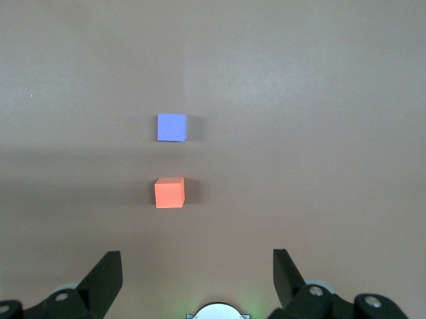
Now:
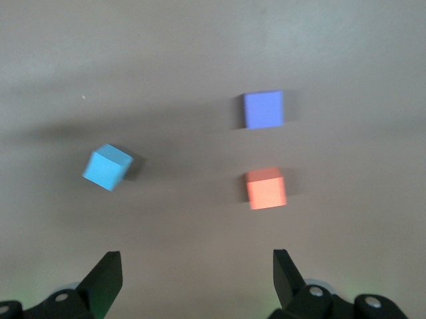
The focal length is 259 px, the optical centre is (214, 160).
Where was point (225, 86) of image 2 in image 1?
[149, 106]
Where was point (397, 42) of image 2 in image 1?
[278, 94]
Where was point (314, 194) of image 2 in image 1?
[214, 205]
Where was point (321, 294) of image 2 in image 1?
on the gripper
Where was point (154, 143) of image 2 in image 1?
[86, 144]
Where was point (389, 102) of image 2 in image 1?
[273, 137]
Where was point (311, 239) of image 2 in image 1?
[210, 245]
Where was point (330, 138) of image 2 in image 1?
[228, 159]
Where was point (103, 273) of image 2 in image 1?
on the gripper
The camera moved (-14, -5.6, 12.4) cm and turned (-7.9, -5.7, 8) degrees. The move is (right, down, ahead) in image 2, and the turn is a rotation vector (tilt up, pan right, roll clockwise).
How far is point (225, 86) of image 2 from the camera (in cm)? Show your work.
Match in image 1: (149, 106)
Lens distortion: small
Without the rotation = (149, 106) rotated by (7.9, 5.7, -8) degrees = (164, 77)
Disparity in x = 164 − 225 = -61 px
Pixels from centre = 164 − 214 = -50 px
Depth = (focal length × move right − pixels from centre × move ahead) ÷ disparity = (259 × (-14) − (-50) × 12.4) ÷ (-61) = (-3626 − (-620)) ÷ (-61) = -3006 ÷ (-61) = 49.3 cm
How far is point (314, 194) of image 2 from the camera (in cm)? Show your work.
Match in image 1: (214, 205)
Lens distortion: small
Without the rotation = (214, 205) rotated by (7.9, 5.7, -8) degrees = (243, 167)
Disparity in x = 243 − 314 = -71 px
Pixels from centre = 243 − 214 = 29 px
Depth = (focal length × move right − pixels from centre × move ahead) ÷ disparity = (259 × (-14) − 29 × 12.4) ÷ (-71) = (-3626 − 359.6) ÷ (-71) = -3985.6 ÷ (-71) = 56.1 cm
